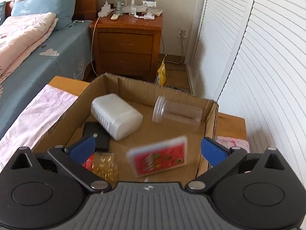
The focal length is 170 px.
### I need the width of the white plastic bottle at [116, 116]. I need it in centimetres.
about 6.4 centimetres

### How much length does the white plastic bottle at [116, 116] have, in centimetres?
about 9.4 centimetres

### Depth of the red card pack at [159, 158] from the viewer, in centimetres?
about 23.2 centimetres

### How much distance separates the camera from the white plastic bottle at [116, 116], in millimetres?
about 278 millimetres

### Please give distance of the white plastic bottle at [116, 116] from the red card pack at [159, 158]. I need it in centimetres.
about 10.2 centimetres

